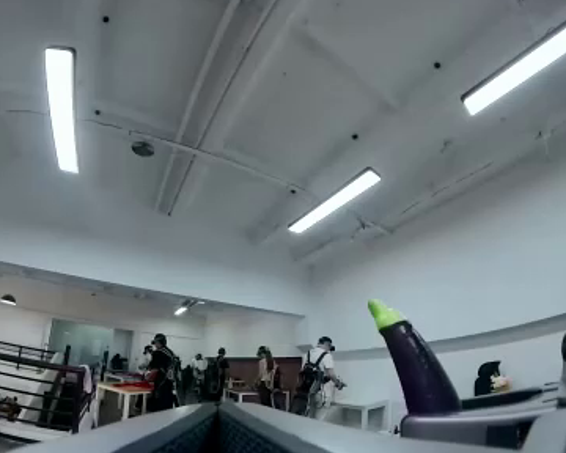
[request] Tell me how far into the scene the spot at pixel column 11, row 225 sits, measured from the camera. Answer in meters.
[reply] 1.995 m.
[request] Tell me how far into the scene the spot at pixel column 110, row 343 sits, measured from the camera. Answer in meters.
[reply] 4.213 m.
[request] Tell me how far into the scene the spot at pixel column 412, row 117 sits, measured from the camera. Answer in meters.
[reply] 2.633 m.
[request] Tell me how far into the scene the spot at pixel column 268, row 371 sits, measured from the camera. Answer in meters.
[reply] 3.945 m.
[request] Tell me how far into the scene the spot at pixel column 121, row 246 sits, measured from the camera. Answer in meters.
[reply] 2.885 m.
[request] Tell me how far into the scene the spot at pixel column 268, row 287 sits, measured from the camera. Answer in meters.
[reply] 4.111 m.
